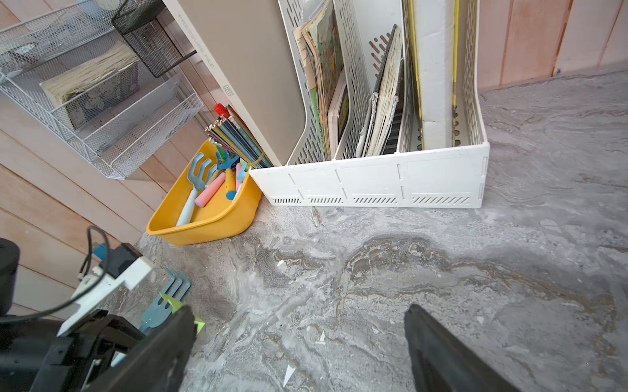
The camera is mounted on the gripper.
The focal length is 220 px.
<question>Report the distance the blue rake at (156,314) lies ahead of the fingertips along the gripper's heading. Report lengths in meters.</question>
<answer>0.191 meters</answer>
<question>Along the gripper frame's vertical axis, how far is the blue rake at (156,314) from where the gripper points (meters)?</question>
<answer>down: 0.263 meters</answer>
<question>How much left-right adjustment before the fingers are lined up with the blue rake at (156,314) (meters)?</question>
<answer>left: 0.256 meters</answer>
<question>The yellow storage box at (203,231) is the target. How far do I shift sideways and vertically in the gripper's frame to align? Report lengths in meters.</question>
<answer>left: 0.188 meters; down: 0.157 meters</answer>
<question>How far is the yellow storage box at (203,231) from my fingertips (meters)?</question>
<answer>0.370 meters</answer>
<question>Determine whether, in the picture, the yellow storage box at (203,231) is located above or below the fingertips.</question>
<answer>above</answer>
